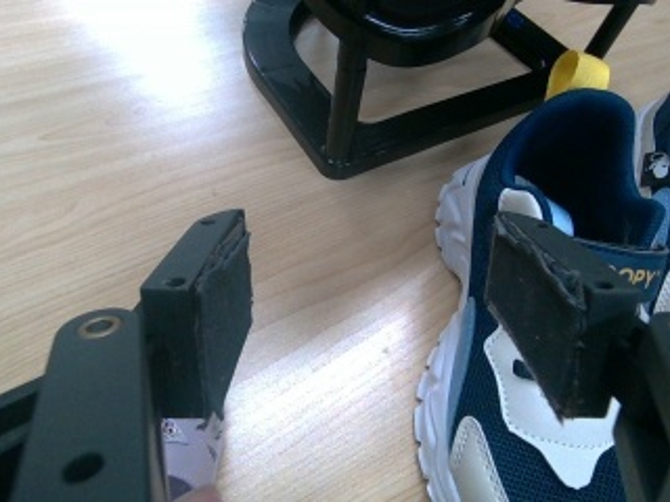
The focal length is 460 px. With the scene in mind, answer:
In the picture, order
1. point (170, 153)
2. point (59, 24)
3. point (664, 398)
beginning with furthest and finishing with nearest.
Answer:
point (59, 24)
point (170, 153)
point (664, 398)

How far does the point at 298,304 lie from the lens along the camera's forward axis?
24.3cm

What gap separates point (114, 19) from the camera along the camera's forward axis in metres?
0.36

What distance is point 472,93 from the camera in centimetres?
34.5

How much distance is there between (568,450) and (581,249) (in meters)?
0.12

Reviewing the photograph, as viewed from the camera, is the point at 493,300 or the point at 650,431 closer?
the point at 650,431

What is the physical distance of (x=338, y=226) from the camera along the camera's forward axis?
274 mm

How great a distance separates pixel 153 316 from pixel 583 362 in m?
0.07

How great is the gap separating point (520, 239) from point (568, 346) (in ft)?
0.09

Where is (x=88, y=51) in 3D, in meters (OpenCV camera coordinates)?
(-0.183, -0.149, 0.339)

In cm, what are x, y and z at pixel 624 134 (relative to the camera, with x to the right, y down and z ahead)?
(13.5, -5.4, 20.8)

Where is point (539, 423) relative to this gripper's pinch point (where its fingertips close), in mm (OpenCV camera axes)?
(71, 70, 61)

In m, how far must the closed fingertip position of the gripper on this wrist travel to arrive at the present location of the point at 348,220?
0.17

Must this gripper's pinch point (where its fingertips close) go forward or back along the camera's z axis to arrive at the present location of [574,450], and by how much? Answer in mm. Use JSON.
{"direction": "forward", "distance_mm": 59}

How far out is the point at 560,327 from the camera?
3.18 inches

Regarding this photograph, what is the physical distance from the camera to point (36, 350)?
0.704ft

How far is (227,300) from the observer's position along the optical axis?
0.302 ft

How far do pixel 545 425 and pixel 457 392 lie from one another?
35 mm

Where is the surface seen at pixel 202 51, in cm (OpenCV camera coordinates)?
(-10.4, -15.6, 35.5)

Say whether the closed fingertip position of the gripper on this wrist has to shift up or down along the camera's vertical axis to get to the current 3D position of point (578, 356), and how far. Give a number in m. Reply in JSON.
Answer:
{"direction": "down", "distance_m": 0.023}

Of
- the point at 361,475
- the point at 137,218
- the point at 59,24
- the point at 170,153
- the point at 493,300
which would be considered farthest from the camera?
the point at 59,24

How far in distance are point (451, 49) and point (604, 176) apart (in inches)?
3.86

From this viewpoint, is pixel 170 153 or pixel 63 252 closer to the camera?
pixel 63 252

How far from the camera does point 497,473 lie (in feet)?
0.54

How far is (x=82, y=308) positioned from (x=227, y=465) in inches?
4.21

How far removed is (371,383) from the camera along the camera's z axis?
0.732 ft
